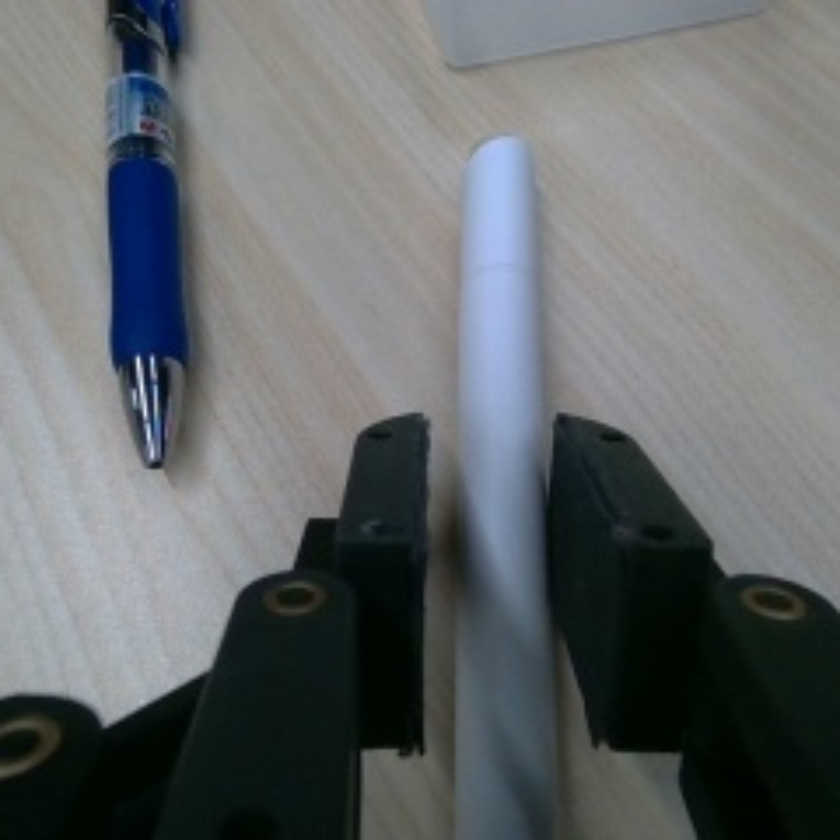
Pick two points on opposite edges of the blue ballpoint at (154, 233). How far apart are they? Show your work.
Actual size ≈ 1.1 cm
Endpoints: (110, 235), (180, 233)
Size in pixels = √((180 - 110)² + (235 - 233)²) = 70 px
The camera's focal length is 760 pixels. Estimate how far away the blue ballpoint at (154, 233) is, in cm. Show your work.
Depth = focal length × actual size / size in pixels = 760 × 1.1 / 70 = 11.9 cm
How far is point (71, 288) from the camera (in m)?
0.132
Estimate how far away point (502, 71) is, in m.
0.152
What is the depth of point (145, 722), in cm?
6.2
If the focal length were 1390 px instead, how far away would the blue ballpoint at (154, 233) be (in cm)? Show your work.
Depth = focal length × actual size / size in pixels = 1390 × 1.1 / 70 = 21.8 cm
